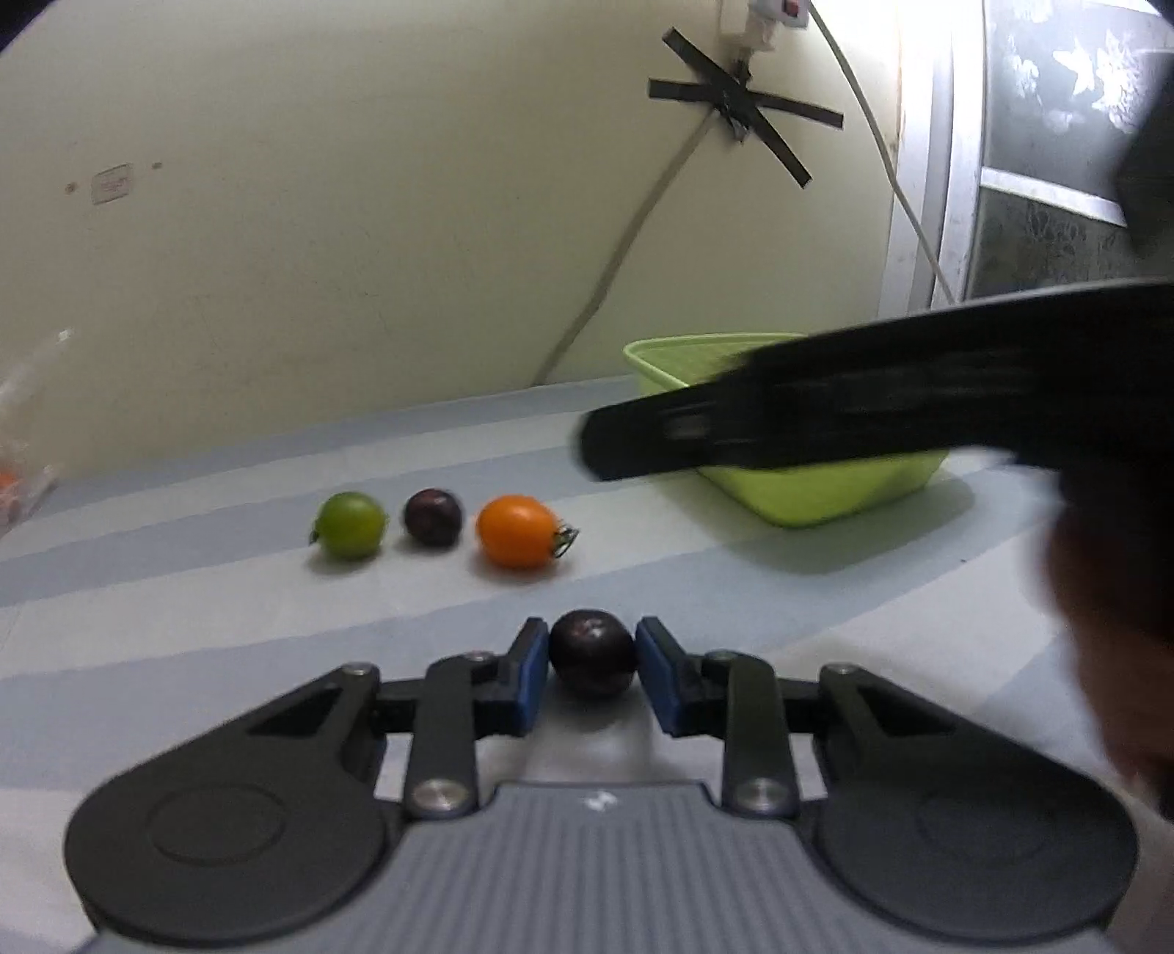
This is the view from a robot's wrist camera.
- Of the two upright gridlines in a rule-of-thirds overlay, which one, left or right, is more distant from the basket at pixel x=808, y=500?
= left
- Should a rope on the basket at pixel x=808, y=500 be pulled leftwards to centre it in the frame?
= yes
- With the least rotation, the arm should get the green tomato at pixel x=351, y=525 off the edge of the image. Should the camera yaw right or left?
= right
